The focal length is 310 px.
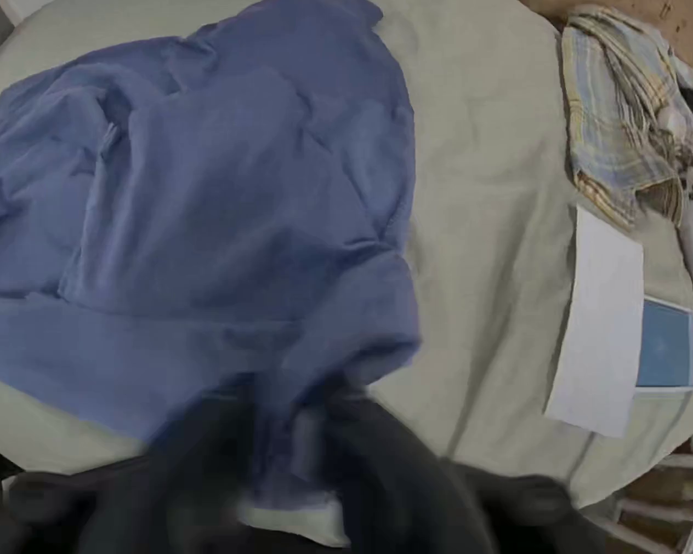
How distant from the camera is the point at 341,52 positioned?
0.213m

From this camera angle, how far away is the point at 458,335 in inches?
6.78

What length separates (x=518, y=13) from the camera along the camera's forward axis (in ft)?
0.996

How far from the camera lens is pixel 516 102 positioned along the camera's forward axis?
9.21 inches

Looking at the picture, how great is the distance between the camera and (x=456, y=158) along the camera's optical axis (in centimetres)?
20.8

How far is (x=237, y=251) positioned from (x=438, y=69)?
240mm

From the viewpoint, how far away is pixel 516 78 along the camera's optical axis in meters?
0.245

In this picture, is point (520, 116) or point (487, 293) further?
point (520, 116)

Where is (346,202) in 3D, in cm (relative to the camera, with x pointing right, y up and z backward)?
(0.0, 4.4, -18.1)

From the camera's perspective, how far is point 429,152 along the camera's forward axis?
0.208m

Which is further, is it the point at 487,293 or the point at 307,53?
the point at 307,53

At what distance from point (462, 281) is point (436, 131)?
0.115 meters

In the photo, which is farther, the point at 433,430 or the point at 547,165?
the point at 547,165

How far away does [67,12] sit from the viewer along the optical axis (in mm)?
324

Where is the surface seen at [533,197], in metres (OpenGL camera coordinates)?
(0.141, 0.054, -0.203)

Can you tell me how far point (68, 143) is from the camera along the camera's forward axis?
0.595ft

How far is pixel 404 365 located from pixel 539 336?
0.090 meters

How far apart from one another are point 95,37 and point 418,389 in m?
0.595

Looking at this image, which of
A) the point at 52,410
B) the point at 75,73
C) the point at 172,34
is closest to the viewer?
the point at 52,410

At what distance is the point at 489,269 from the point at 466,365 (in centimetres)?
6.0

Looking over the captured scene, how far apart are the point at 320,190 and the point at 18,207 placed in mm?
263

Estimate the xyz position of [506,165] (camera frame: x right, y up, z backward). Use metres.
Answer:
(0.125, 0.080, -0.210)

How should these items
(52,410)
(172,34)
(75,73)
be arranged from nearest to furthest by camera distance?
1. (52,410)
2. (75,73)
3. (172,34)
